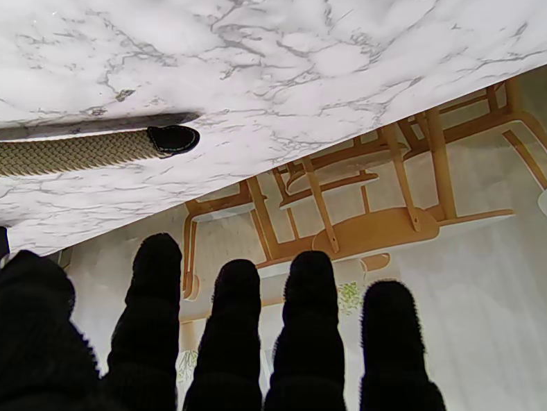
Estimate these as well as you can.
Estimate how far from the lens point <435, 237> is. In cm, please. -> Somewhere near 58.0 cm.
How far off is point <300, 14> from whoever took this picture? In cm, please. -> I'd say 20.1 cm.
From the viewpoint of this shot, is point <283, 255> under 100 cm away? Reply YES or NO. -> YES
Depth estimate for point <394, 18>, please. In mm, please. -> Close to 231 mm.
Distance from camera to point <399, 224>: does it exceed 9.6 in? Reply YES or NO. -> YES
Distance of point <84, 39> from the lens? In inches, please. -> Somewhere near 6.6 in.
